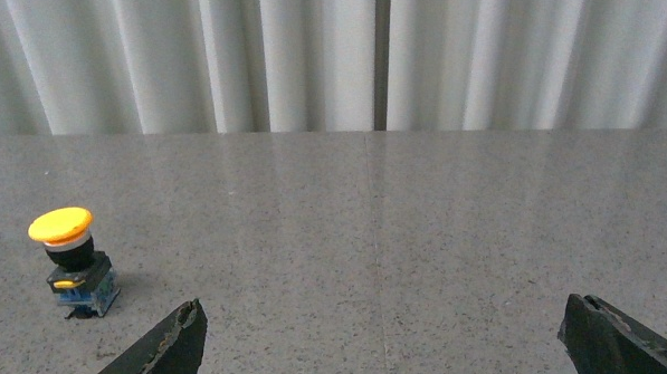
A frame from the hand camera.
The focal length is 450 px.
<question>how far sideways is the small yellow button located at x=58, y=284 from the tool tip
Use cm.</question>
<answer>For the small yellow button located at x=58, y=284: 19.6 cm to the left.</answer>
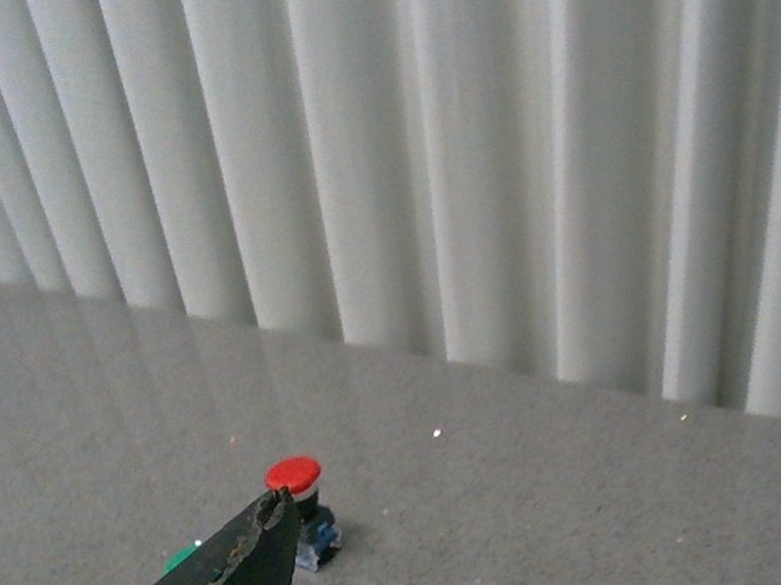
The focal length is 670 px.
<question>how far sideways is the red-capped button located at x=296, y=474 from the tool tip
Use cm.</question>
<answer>For the red-capped button located at x=296, y=474: 14.4 cm to the left.</answer>
